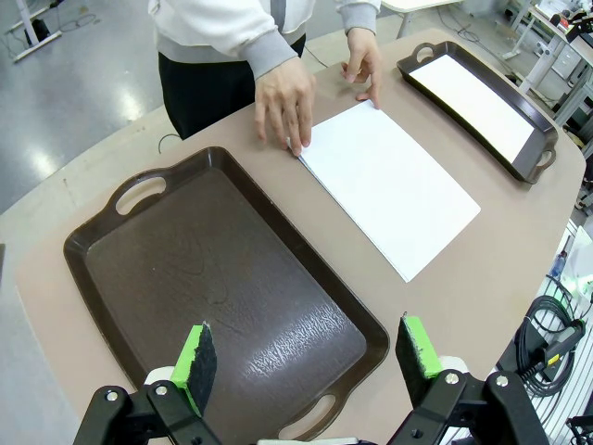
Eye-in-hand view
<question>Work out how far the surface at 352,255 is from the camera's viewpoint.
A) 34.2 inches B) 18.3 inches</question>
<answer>B</answer>
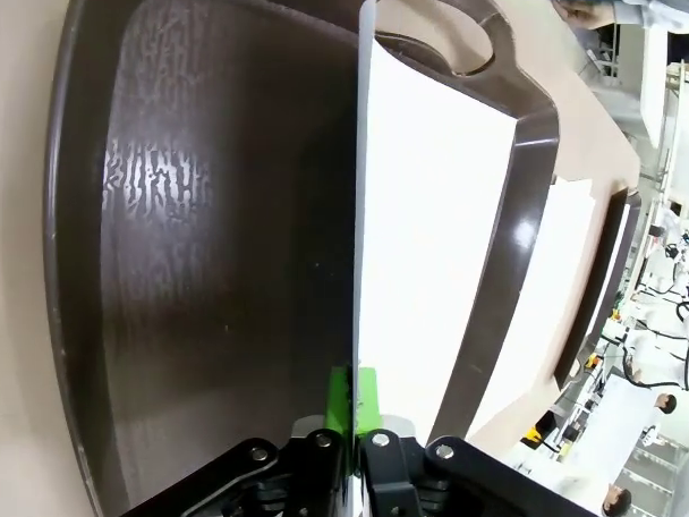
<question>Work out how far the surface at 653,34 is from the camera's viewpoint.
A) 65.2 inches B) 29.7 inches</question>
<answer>B</answer>
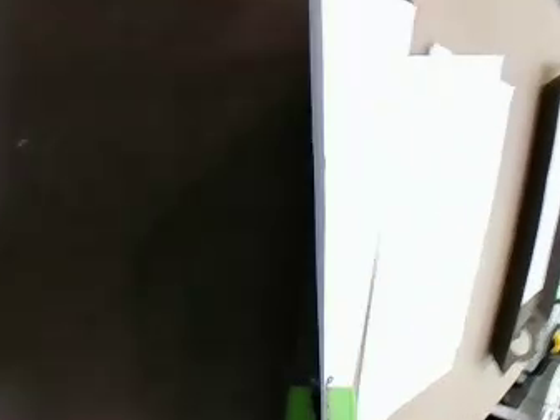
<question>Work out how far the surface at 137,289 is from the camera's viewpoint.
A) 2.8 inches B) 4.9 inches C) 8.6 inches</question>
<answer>C</answer>
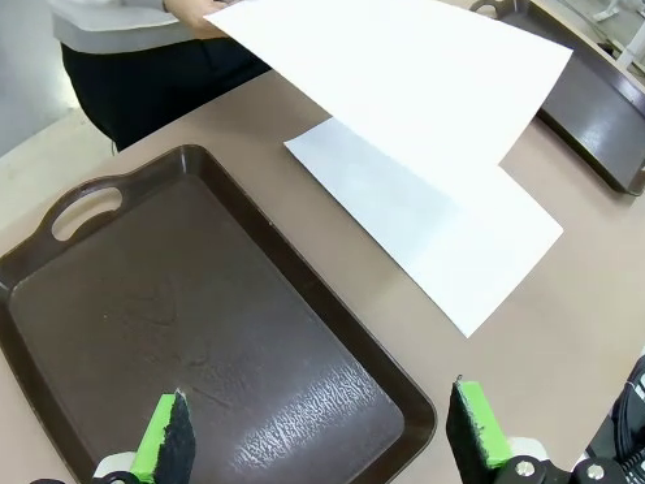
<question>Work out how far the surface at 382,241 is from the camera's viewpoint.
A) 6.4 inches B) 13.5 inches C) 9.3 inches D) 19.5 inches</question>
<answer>D</answer>
